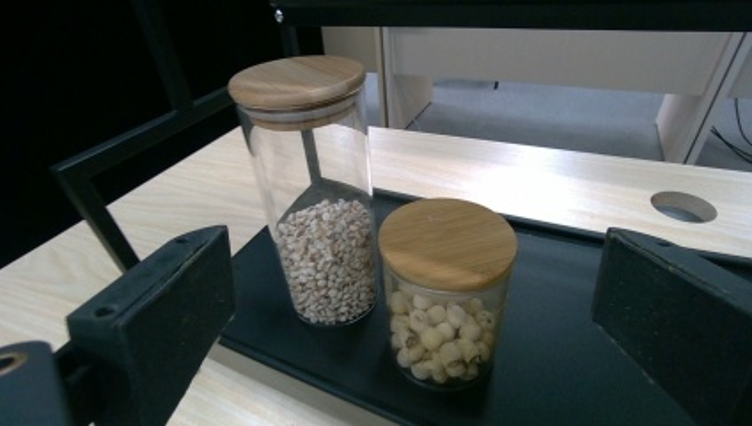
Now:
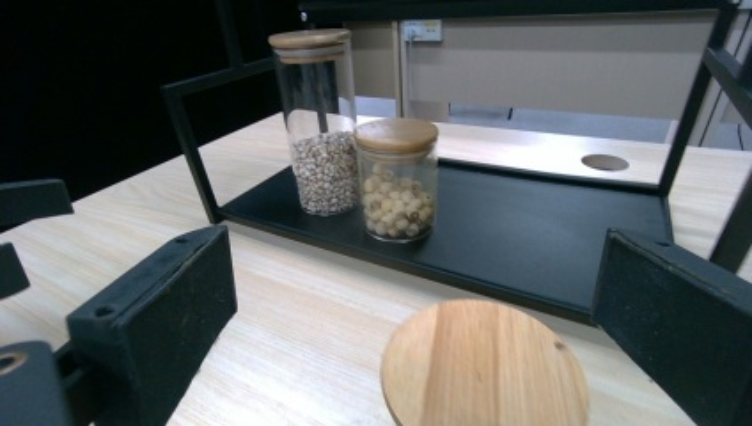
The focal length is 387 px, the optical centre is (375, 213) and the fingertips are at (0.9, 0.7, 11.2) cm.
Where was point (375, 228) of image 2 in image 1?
[411, 367]
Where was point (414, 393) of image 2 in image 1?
out of view
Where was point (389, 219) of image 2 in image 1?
[436, 364]
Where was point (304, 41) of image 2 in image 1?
[291, 99]
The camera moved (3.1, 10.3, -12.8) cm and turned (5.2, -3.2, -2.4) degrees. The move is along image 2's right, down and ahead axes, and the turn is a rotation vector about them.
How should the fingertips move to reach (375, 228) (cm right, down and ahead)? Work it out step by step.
Same point in image 1: (411, 367)
Lens distortion: small
Without the rotation = (411, 367) rotated by (-5.2, 3.2, 2.4) degrees = (427, 412)
Parallax in y = 412 - 228 = 184 px
Pixels from centre = 412 - 213 = 199 px
Depth = (focal length * move down - pixels from centre * move ahead) / parallax = (387 * 10.3 - 199 * (-12.8)) / 184 = (3986.1 - (-2547.2)) / 184 = 6533.3 / 184 = 35.5 cm
Right of the camera = (x - centre x) * depth / focal length = (375 - 375) * 35.5 / 387 = 0.0 cm
Down from the camera = (y - centre y) * depth / focal length = (228 - 213) * 35.5 / 387 = 1.4 cm
From the fingertips = (right, down, depth) - fingertips = (0.0, 1.4, 35.5) - (0.9, 0.7, 11.2) = (-0.9, 0.7, 24.3) cm
Would closing now pinch that exact spot? no
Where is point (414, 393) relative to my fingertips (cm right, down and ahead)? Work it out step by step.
Same point in image 1: out of view, so can't triangulate
Estimated depth ≈ 15.1 cm
Right of the camera = (x - centre x) * depth / focal length = (414 - 375) * 15.1 / 387 = 1.5 cm
Down from the camera = (y - centre y) * depth / focal length = (393 - 213) * 15.1 / 387 = 7.0 cm
From the fingertips = (right, down, depth) - fingertips = (1.5, 7.0, 15.1) - (0.9, 0.7, 11.2) = (0.6, 6.3, 3.9) cm
Would closing now pinch that exact spot? no
